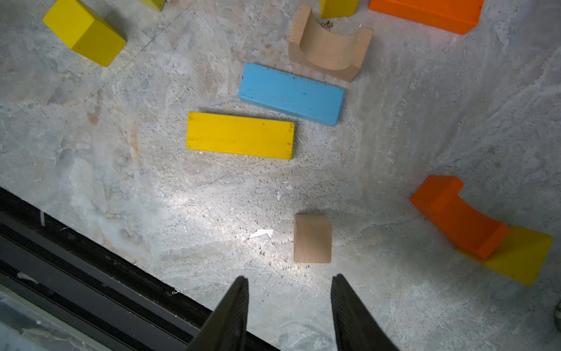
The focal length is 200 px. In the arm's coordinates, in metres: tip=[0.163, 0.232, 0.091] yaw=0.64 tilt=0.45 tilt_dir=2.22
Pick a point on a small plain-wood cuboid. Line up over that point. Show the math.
Small plain-wood cuboid: pixel (312, 239)
Spot straight below the gripper: (284, 230)
Error right in the image ~ 0.022 m
Error up in the image ~ 0.002 m
Image right, in the arm's axes = (cos(yaw), sin(yaw)) = (cos(0.64), sin(0.64)) = (0.802, 0.597)
Image up, in the arm's axes = (-sin(yaw), cos(yaw)) = (-0.597, 0.802)
Move = error right * image right + error up * image up = 0.022 * (0.802, 0.597) + 0.002 * (-0.597, 0.802) = (0.016, 0.015) m
New position = tip + move = (0.163, 0.232) + (0.016, 0.015) = (0.179, 0.247) m
Distance to move = sqrt(0.016**2 + 0.015**2) = 0.022 m
Lined up before moving (within 0.02 m)? 0.022 >= 0.02, so no
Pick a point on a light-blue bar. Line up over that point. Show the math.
Light-blue bar: pixel (292, 93)
Spot straight below the gripper: (284, 230)
Error right in the image ~ 0.006 m
Error up in the image ~ 0.113 m
Image right, in the arm's axes = (cos(yaw), sin(yaw)) = (cos(0.64), sin(0.64)) = (0.802, 0.597)
Image up, in the arm's axes = (-sin(yaw), cos(yaw)) = (-0.597, 0.802)
Move = error right * image right + error up * image up = 0.006 * (0.802, 0.597) + 0.113 * (-0.597, 0.802) = (-0.063, 0.094) m
New position = tip + move = (0.163, 0.232) + (-0.063, 0.094) = (0.100, 0.326) m
Distance to move = sqrt((-0.063)**2 + 0.094**2) = 0.113 m
Lined up before moving (within 0.02 m)? 0.113 >= 0.02, so no
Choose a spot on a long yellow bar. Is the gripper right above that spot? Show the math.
Long yellow bar: pixel (240, 134)
Spot straight below the gripper: (284, 230)
Error right in the image ~ -0.038 m
Error up in the image ~ 0.081 m
Image right, in the arm's axes = (cos(yaw), sin(yaw)) = (cos(0.64), sin(0.64)) = (0.802, 0.597)
Image up, in the arm's axes = (-sin(yaw), cos(yaw)) = (-0.597, 0.802)
Move = error right * image right + error up * image up = -0.038 * (0.802, 0.597) + 0.081 * (-0.597, 0.802) = (-0.079, 0.042) m
New position = tip + move = (0.163, 0.232) + (-0.079, 0.042) = (0.084, 0.274) m
Distance to move = sqrt((-0.079)**2 + 0.042**2) = 0.089 m
Lined up (within 0.02 m)? 0.089 >= 0.02, so no
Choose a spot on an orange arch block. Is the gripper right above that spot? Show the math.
Orange arch block: pixel (458, 216)
Spot straight below the gripper: (284, 230)
Error right in the image ~ 0.144 m
Error up in the image ~ 0.019 m
Image right, in the arm's axes = (cos(yaw), sin(yaw)) = (cos(0.64), sin(0.64)) = (0.802, 0.597)
Image up, in the arm's axes = (-sin(yaw), cos(yaw)) = (-0.597, 0.802)
Move = error right * image right + error up * image up = 0.144 * (0.802, 0.597) + 0.019 * (-0.597, 0.802) = (0.104, 0.101) m
New position = tip + move = (0.163, 0.232) + (0.104, 0.101) = (0.267, 0.333) m
Distance to move = sqrt(0.104**2 + 0.101**2) = 0.145 m
Lined up (within 0.02 m)? 0.145 >= 0.02, so no
